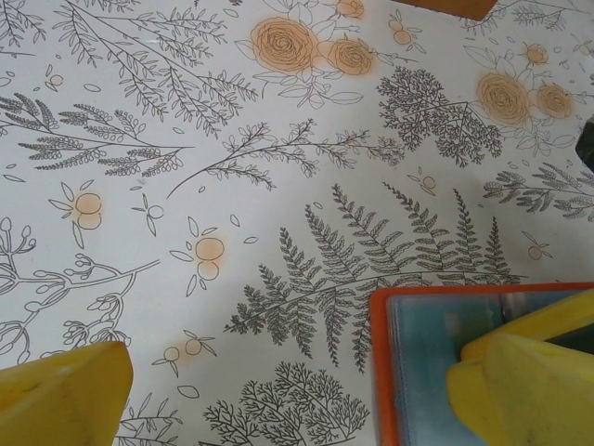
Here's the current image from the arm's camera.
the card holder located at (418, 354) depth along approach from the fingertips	5cm
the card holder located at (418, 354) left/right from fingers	right 5cm
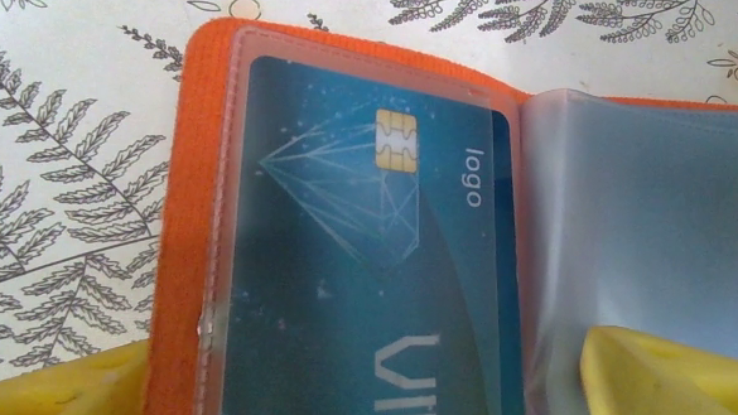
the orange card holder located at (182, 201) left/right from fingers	left 3cm
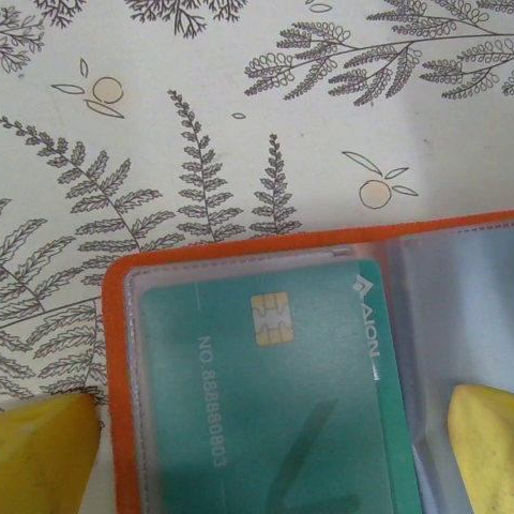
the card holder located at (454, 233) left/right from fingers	right 4cm
